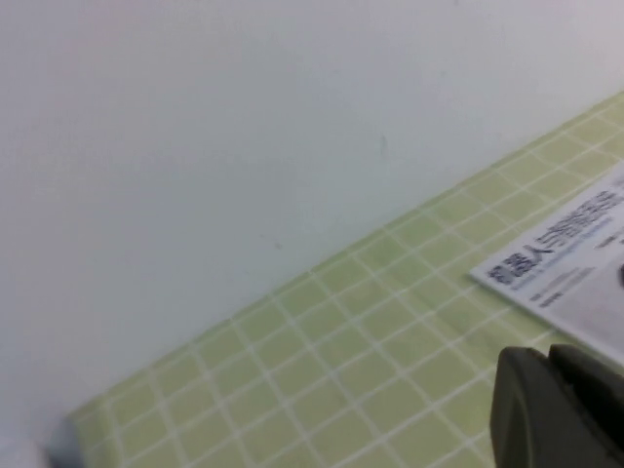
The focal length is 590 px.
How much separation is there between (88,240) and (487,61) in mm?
422

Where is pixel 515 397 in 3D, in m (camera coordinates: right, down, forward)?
(0.034, 0.025, 0.097)

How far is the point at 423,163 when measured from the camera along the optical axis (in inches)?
25.13

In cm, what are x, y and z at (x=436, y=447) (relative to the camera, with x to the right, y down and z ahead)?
(9.3, 15.0, 43.5)

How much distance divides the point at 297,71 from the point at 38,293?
0.297 meters

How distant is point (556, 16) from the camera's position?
606 millimetres

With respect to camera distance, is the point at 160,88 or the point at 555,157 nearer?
the point at 160,88

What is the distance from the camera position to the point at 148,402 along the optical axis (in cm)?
57.1

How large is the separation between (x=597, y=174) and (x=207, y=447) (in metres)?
0.479

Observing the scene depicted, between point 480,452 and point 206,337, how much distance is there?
1.007 feet

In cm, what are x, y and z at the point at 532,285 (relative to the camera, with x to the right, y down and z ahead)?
(20.1, 3.8, 53.2)

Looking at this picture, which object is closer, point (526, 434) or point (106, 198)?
point (526, 434)

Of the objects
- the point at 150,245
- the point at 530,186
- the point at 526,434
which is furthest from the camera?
the point at 530,186

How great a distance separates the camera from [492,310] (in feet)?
1.719

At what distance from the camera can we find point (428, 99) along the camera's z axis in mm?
594

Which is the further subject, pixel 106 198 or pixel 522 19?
pixel 522 19

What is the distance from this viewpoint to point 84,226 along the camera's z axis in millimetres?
500

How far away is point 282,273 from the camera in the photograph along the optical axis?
634 mm

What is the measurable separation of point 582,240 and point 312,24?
1.041ft

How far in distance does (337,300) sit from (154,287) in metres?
0.182

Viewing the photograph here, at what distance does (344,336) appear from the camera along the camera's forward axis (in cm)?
55.7

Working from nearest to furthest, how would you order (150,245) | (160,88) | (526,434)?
(526,434)
(160,88)
(150,245)

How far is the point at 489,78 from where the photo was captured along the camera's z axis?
612mm
